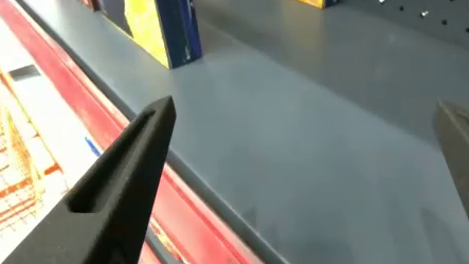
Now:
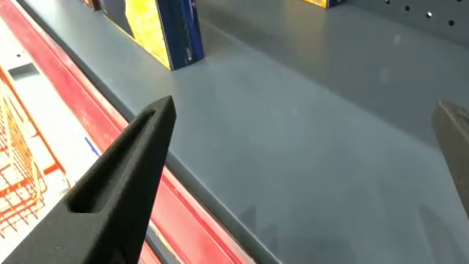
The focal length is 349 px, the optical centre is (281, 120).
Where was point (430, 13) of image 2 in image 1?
[424, 13]
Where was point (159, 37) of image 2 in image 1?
[158, 37]
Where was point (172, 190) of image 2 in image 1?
[173, 187]
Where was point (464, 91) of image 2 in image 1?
[456, 88]
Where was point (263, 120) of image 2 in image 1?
[260, 117]
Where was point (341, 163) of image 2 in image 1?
[337, 158]
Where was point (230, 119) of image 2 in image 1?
[228, 116]
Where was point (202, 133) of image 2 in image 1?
[202, 129]
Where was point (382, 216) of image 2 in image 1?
[376, 208]
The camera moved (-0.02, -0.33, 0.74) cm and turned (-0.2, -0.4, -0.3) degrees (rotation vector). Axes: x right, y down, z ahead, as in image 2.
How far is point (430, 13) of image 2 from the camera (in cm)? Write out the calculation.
Match in image 1: (424, 13)
Lens distortion: small
With the camera's turn undone = (424, 13) rotated by (0.2, 0.4, 0.3) degrees = (428, 12)
Shift in x = 428 - 430 = -2 px, too small to triangulate
Estimated depth ~ 39.6 cm
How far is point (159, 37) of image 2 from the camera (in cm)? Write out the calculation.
Match in image 1: (158, 37)
Lens distortion: small
With the camera's turn undone = (158, 37) rotated by (0.2, 0.4, 0.3) degrees = (161, 35)
Shift in x = 161 - 159 = 2 px, too small to triangulate
Estimated depth ~ 30.4 cm
